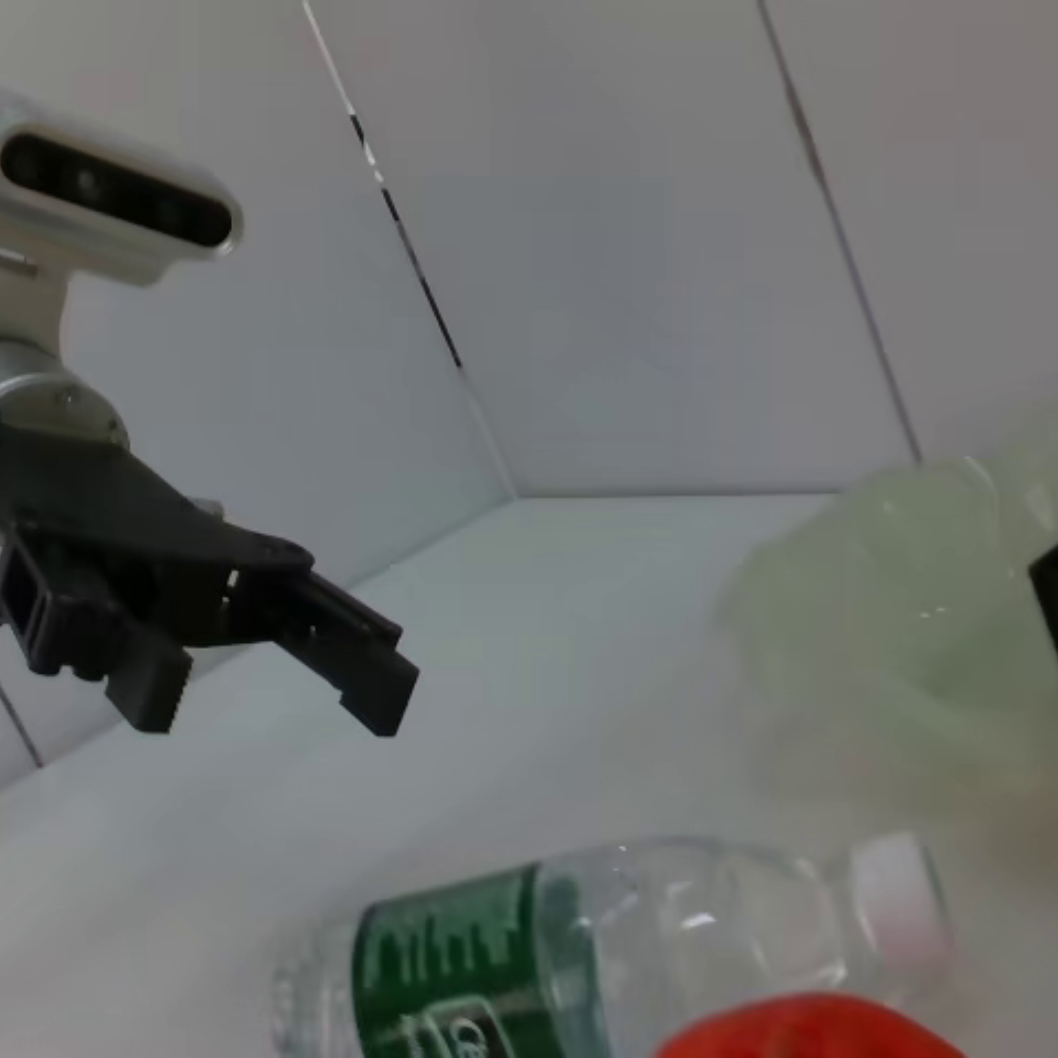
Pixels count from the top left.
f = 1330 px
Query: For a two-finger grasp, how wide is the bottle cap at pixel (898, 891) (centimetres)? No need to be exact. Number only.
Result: 2
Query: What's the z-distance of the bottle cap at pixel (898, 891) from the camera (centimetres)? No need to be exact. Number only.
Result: 32
